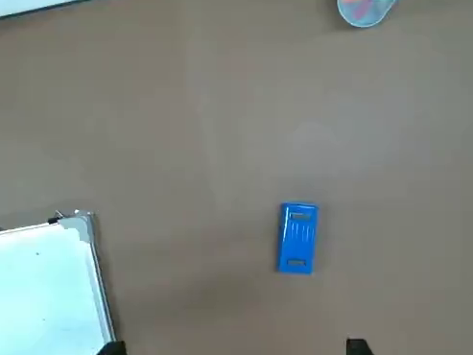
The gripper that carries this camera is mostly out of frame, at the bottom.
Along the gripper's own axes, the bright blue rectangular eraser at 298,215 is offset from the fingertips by 6.5 centimeters to the right, 0.2 centimeters up and 40.8 centimeters forward.
